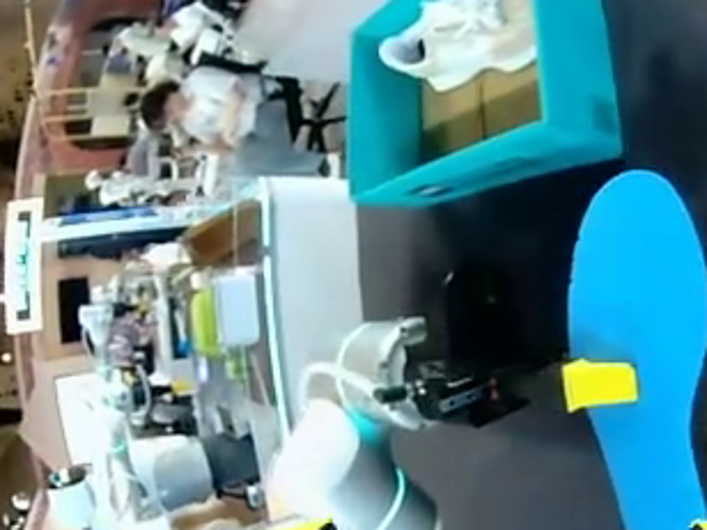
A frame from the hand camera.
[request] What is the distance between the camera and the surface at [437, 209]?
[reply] 76.4 centimeters
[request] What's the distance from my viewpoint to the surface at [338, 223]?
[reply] 149.8 centimeters
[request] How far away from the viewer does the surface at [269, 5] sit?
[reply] 391.3 centimeters
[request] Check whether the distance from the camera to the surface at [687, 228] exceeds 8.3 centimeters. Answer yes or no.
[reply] yes
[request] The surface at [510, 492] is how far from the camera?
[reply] 62.5 centimeters
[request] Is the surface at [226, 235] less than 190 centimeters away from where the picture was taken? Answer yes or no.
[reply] yes
